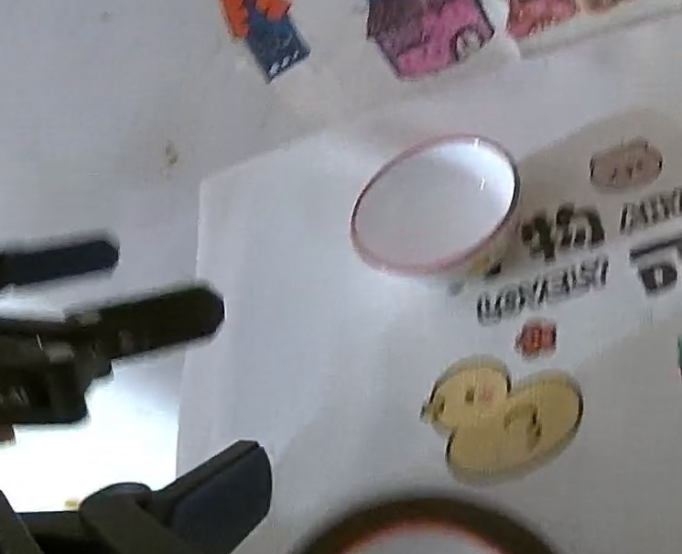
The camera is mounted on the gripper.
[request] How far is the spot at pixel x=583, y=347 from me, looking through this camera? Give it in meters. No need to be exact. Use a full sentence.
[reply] From the viewpoint of this photo, the spot at pixel x=583, y=347 is 0.29 meters away.
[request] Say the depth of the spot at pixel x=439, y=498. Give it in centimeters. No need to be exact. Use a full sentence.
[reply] The range from the camera to the spot at pixel x=439, y=498 is 22 centimeters.
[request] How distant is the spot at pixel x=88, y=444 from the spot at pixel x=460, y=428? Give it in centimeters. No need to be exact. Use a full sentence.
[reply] From the spot at pixel x=460, y=428 to the spot at pixel x=88, y=444 it is 71 centimeters.
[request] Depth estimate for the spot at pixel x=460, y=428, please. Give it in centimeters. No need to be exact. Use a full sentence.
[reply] The depth of the spot at pixel x=460, y=428 is 30 centimeters.
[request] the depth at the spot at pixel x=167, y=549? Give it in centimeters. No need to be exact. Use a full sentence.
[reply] The z-distance from the camera to the spot at pixel x=167, y=549 is 8 centimeters.
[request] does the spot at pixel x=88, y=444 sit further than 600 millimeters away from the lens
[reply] yes
